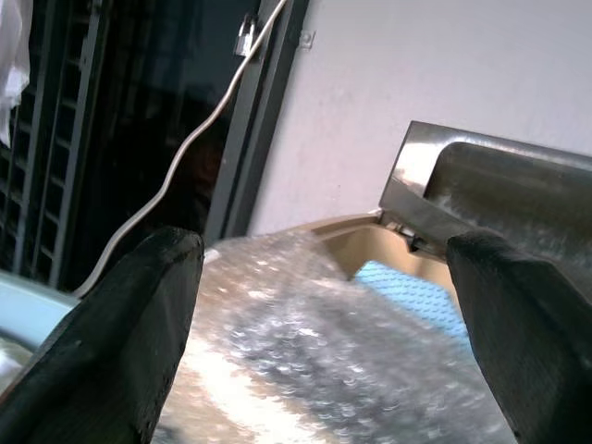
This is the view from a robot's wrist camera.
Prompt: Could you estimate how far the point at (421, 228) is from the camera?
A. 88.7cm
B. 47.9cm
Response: B

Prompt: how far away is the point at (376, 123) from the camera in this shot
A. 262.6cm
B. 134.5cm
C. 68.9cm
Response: C

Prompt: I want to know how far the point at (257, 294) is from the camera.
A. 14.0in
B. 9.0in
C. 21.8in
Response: B

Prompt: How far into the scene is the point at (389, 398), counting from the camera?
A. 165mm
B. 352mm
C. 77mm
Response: A

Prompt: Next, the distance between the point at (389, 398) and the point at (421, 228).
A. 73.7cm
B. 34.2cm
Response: B

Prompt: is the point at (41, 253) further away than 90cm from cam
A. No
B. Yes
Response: B

